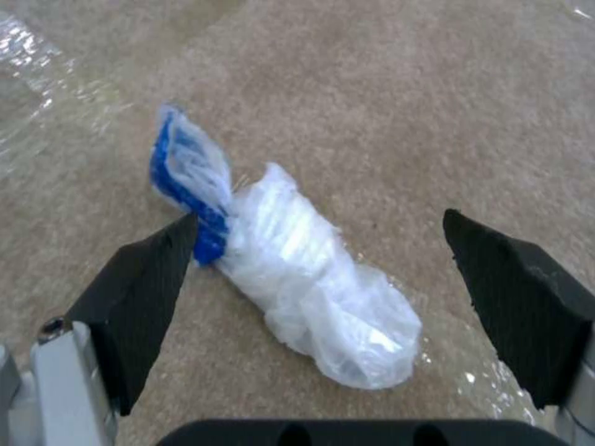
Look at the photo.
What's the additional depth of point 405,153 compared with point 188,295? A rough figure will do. about 9 centimetres
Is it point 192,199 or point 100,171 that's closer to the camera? point 192,199
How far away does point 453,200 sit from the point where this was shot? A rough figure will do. about 27 centimetres
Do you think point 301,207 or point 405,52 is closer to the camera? point 301,207
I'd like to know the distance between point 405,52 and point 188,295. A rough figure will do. about 33 centimetres
